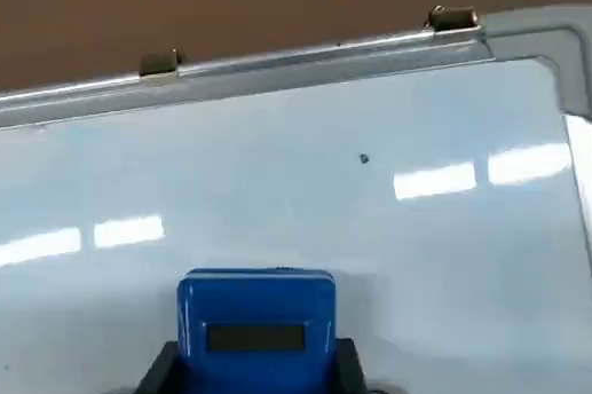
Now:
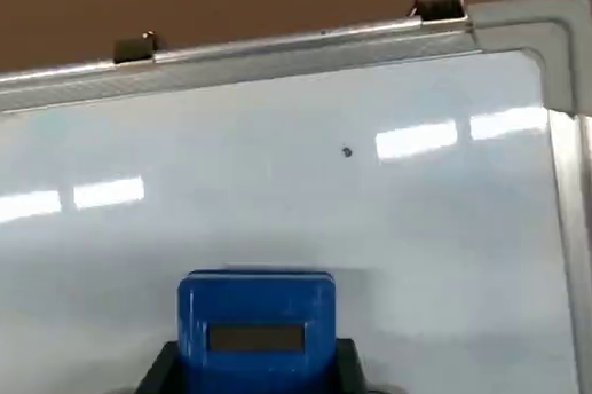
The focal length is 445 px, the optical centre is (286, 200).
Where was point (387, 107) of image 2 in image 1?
[403, 114]
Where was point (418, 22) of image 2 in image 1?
[431, 33]
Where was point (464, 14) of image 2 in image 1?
[476, 24]
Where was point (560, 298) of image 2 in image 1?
[587, 306]
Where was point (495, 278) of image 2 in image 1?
[517, 286]
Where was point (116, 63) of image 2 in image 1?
[141, 76]
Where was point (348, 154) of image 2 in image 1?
[364, 160]
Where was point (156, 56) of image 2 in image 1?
[179, 69]
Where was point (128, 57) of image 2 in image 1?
[154, 71]
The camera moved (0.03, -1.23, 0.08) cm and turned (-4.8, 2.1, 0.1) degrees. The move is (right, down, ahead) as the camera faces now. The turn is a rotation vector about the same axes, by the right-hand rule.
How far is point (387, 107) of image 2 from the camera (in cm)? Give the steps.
Same point in image 1: (403, 114)
Lens distortion: small
Without the rotation = (403, 114) rotated by (4.8, -2.1, -0.1) degrees = (388, 75)
Shift in y = 75 - 107 = -32 px
Pixels from centre = 75 - 200 = -125 px
Depth = (focal length · move down - pixels from centre · move ahead) / shift = (445 · (-1.23) - (-125) · 0.08) / (-32) = (-547.35 - (-10)) / (-32) = -537.35 / (-32) = 16.8 cm
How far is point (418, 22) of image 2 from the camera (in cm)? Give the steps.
Same point in image 1: (431, 33)
Lens distortion: small
Without the rotation = (431, 33) rotated by (4.8, -2.1, -0.1) degrees = (418, -9)
Shift in y = -9 - 22 = -31 px
Pixels from centre = -9 - 200 = -209 px
Depth = (focal length · move down - pixels from centre · move ahead) / shift = (445 · (-1.23) - (-209) · 0.08) / (-31) = (-547.35 - (-16.72)) / (-31) = -530.63 / (-31) = 17.1 cm
